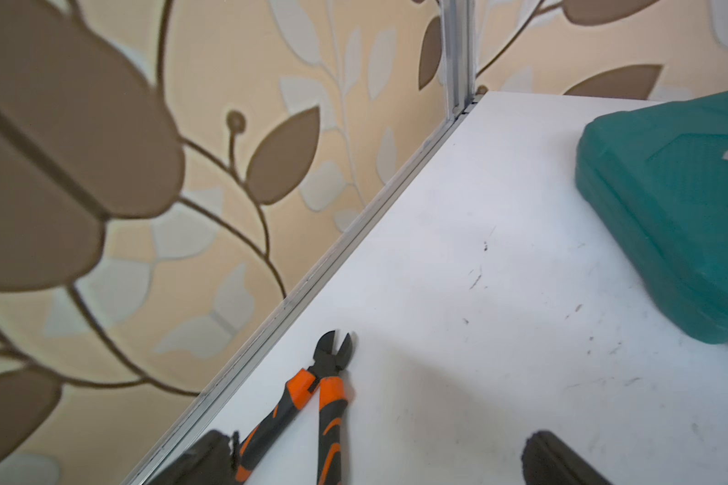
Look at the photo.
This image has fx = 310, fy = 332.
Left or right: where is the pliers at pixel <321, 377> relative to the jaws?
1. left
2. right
1. left
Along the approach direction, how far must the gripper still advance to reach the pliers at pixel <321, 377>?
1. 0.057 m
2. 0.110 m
2. 0.110 m
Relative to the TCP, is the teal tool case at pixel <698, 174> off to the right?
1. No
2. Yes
2. Yes
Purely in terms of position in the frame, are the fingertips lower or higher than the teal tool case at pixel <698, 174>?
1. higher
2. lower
2. lower
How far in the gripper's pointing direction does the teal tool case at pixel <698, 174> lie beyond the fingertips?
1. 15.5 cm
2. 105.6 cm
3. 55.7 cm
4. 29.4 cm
1. 15.5 cm
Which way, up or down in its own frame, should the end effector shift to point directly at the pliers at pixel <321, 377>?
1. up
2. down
2. down
